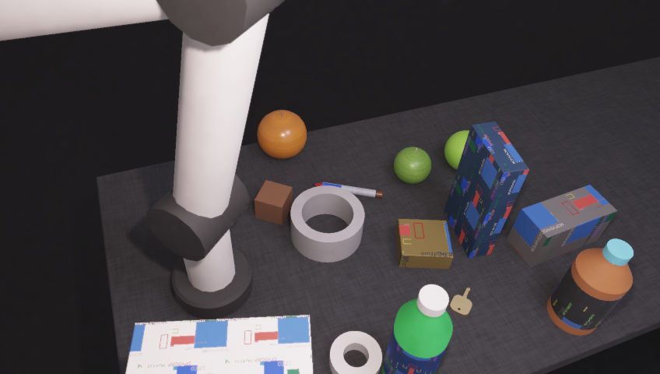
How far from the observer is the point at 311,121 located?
195.6 centimetres

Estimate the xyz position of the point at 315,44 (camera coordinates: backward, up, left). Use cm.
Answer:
(-231.4, 62.3, 6.3)

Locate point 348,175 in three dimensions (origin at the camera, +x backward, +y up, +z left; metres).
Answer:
(-0.891, 0.019, -0.031)

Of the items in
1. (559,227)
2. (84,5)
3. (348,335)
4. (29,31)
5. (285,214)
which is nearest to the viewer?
(84,5)

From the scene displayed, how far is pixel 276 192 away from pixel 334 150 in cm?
17.7

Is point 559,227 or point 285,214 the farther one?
point 285,214

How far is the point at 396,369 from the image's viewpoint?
0.605m

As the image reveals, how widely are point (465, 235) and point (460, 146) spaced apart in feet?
0.537

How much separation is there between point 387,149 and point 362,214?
0.681 ft

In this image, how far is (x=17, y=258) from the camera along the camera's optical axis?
1.486 metres

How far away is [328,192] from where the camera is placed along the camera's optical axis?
2.619 ft

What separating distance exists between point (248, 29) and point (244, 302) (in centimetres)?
42.9

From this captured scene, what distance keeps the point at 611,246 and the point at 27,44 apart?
234.7 cm

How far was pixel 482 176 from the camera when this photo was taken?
2.321 feet

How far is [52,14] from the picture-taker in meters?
0.387

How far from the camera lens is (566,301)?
0.685m

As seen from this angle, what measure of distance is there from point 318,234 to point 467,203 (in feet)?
0.720

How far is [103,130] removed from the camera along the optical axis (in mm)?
1867

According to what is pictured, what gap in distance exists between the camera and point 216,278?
0.668 m

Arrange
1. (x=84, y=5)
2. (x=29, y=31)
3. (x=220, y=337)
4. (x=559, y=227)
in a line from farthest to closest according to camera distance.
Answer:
(x=559, y=227) > (x=220, y=337) > (x=29, y=31) > (x=84, y=5)

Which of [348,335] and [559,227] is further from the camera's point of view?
[559,227]

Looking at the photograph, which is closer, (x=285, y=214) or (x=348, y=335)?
(x=348, y=335)

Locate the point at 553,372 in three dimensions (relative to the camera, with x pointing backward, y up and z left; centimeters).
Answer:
(-133.5, -47.0, -56.6)
